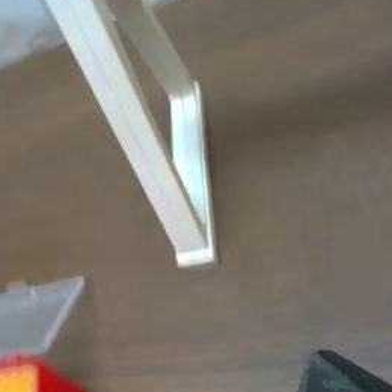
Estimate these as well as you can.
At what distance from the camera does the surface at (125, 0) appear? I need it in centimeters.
I'd estimate 31.3cm.
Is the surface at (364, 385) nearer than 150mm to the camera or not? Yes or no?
Yes
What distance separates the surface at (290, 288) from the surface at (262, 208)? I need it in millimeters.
I get 62mm.
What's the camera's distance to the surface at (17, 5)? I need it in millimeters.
Maybe 534mm.
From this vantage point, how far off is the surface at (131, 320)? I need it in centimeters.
Its depth is about 33.5cm.
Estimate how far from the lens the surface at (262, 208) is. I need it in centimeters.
Its depth is about 35.4cm.
